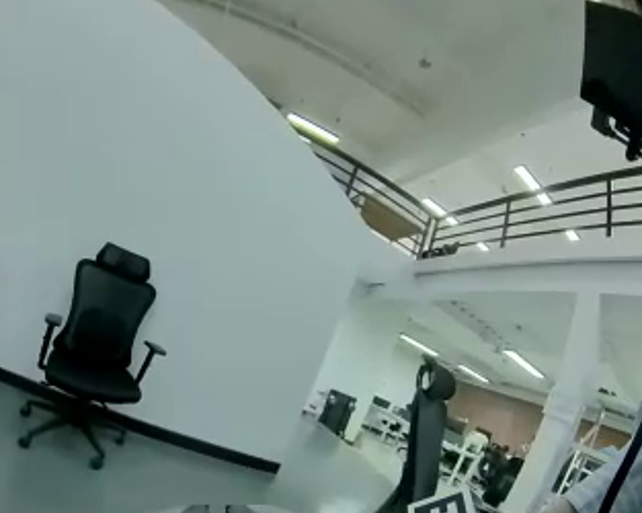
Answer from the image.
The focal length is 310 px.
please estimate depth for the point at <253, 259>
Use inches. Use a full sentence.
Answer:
The range from the camera to the point at <253, 259> is 86 in.
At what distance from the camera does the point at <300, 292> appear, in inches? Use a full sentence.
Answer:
The z-distance from the camera to the point at <300, 292> is 91 in.
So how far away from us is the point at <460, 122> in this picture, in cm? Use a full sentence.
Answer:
The camera is separated from the point at <460, 122> by 623 cm.
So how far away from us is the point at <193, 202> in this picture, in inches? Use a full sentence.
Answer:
The camera sees the point at <193, 202> at a depth of 80 in.
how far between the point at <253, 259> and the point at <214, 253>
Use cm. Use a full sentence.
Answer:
The segment joining the point at <253, 259> and the point at <214, 253> has a length of 28 cm.
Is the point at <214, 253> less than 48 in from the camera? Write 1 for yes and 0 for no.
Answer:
0
